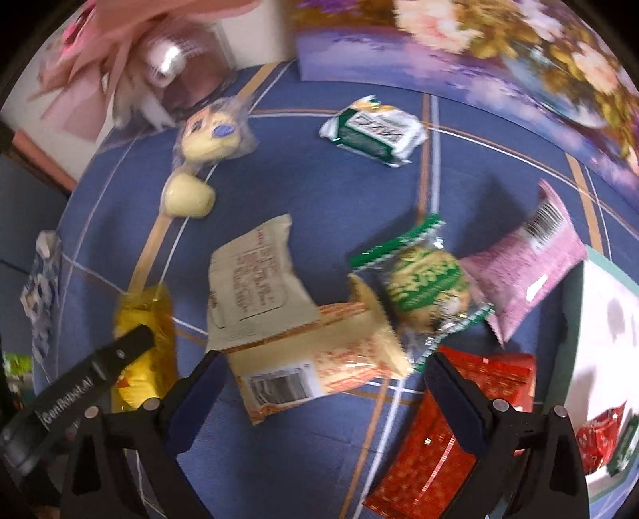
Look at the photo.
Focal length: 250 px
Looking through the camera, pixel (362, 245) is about 6.4 in away.
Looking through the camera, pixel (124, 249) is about 7.9 in away.
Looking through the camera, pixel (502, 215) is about 6.0 in away.
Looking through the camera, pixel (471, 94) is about 6.9 in away.
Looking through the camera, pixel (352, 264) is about 5.9 in away.
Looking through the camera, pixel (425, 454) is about 4.2 in away.
